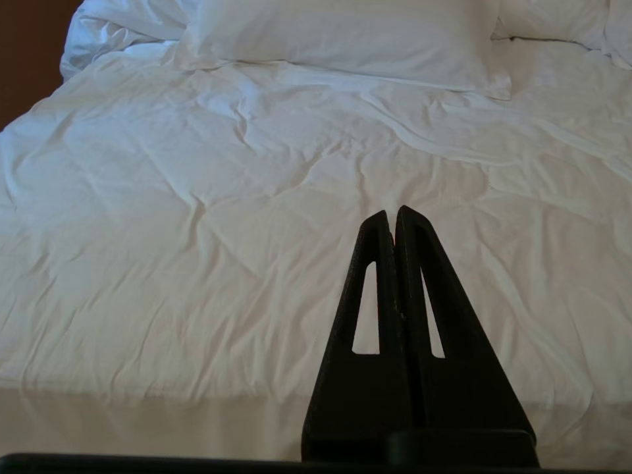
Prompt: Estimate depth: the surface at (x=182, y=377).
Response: 19.0 inches

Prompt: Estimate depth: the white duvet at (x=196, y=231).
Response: 24.6 inches

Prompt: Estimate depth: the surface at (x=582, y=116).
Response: 30.5 inches

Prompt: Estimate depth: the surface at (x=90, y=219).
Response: 26.2 inches

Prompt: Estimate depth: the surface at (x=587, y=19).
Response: 39.4 inches

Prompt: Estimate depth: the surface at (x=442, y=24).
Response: 36.0 inches

